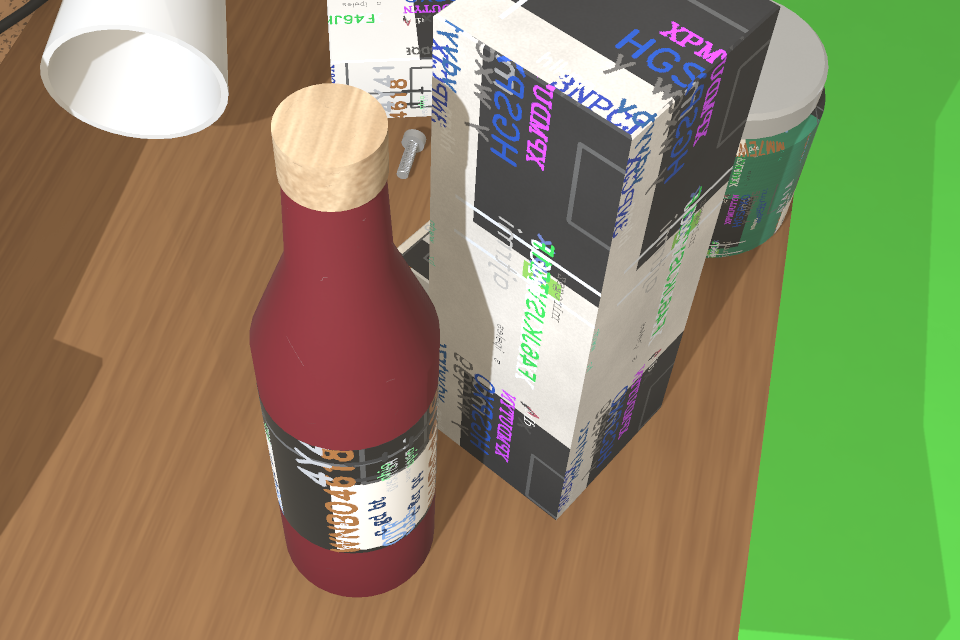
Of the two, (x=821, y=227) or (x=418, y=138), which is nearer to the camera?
(x=418, y=138)

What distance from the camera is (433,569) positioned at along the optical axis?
509 mm

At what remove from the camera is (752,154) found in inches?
21.41

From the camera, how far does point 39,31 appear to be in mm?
677

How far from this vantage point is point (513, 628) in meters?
0.50

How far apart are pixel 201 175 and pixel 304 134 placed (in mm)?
310

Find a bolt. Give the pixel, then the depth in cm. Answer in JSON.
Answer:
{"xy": [411, 146], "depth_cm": 63.0}

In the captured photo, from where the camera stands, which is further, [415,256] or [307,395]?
[415,256]

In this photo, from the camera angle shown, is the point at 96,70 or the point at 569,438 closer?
the point at 569,438

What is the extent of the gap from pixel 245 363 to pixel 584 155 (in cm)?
25.0

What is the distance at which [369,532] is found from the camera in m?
0.46

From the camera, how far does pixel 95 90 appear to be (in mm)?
562

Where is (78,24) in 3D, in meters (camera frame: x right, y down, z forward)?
(-0.158, -0.116, 0.506)

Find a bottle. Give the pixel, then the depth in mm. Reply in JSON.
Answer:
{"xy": [346, 354], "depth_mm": 376}

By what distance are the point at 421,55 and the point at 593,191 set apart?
0.906 feet

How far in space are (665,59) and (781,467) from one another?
1.07 m

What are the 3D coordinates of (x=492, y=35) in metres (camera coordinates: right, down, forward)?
(0.004, -0.080, 0.362)

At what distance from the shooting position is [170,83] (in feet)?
1.89

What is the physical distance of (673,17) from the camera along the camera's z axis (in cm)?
37.0
